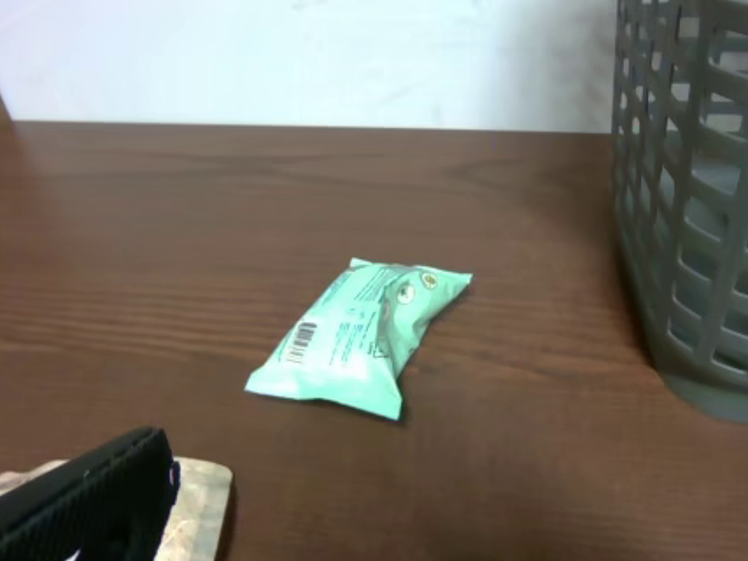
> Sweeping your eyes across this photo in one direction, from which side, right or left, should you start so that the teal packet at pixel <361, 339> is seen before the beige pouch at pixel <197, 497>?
Right.
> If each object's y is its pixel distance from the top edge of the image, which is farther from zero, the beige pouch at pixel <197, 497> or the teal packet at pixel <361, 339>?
The beige pouch.
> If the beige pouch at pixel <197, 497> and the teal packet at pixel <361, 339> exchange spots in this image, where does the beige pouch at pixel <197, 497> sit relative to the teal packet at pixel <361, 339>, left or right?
Right.
